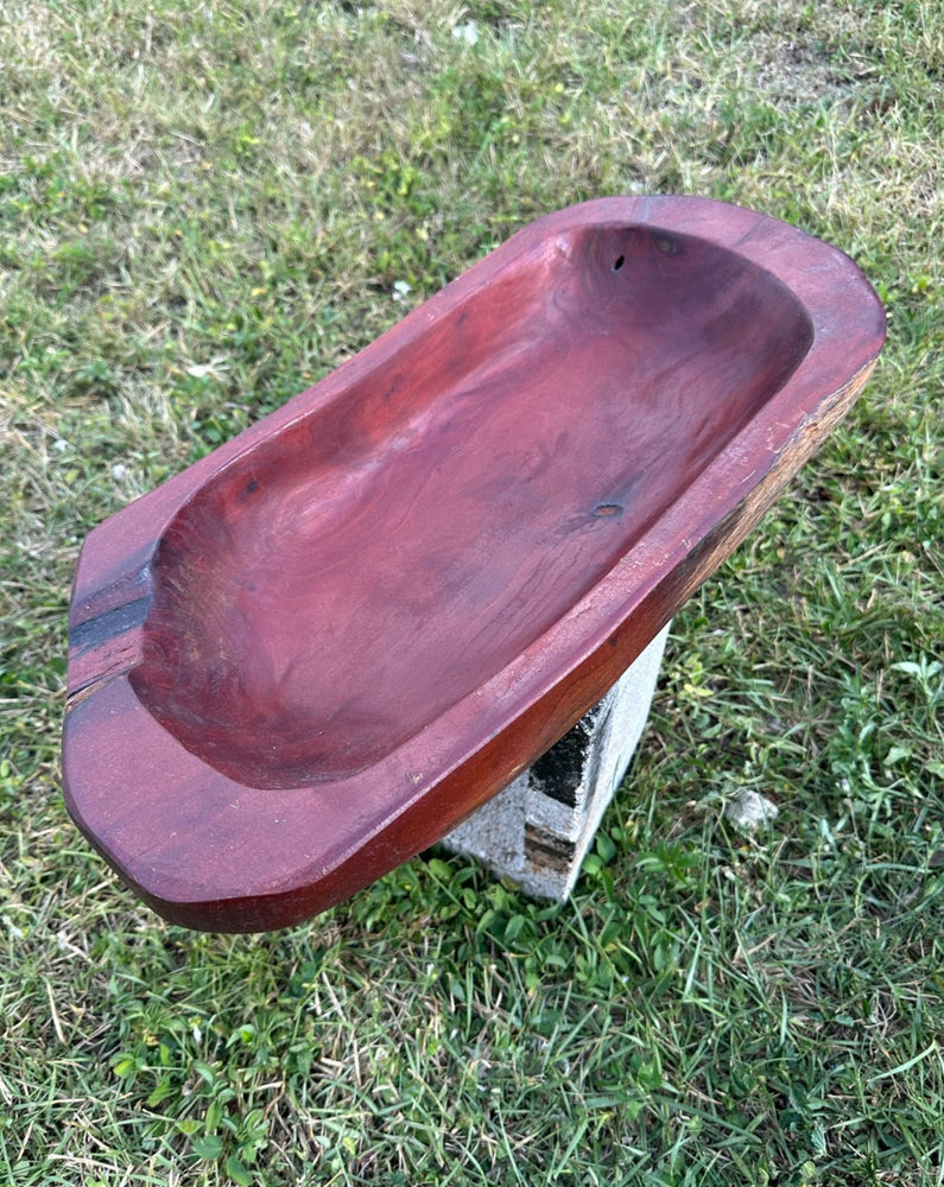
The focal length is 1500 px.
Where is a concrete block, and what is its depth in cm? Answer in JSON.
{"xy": [564, 791], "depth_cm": 108.9}
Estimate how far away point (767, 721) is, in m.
1.306
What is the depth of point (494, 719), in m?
0.865
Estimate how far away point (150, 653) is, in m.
0.939
